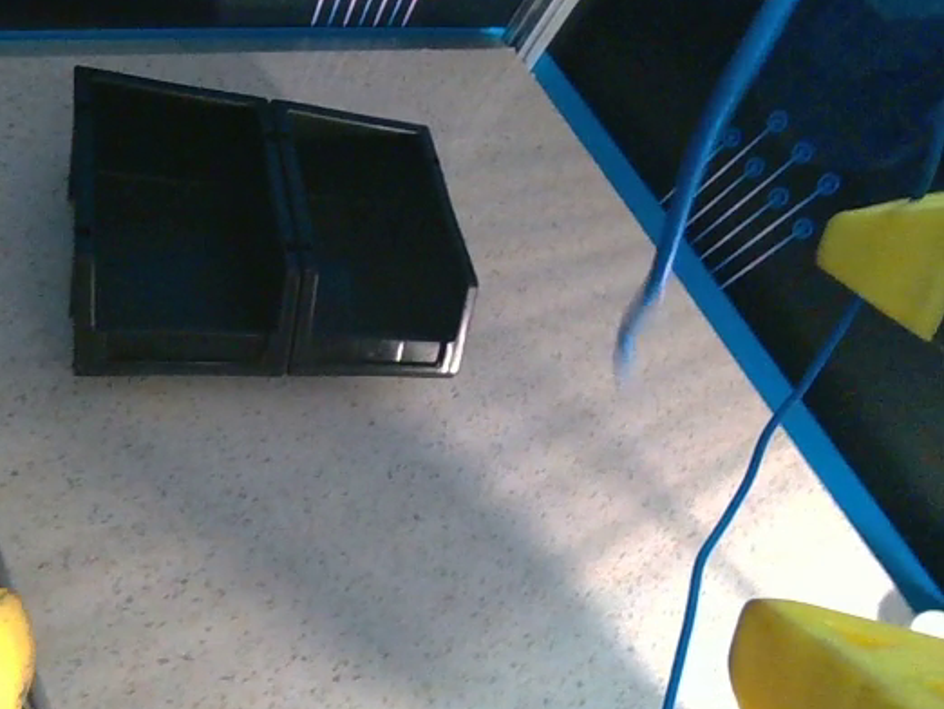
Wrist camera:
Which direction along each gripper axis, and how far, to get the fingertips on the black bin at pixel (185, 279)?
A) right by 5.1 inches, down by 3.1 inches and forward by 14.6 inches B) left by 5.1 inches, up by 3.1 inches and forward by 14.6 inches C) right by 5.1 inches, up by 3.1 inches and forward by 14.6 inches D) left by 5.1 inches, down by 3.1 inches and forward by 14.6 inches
D
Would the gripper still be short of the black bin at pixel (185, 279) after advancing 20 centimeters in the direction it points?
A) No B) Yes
B
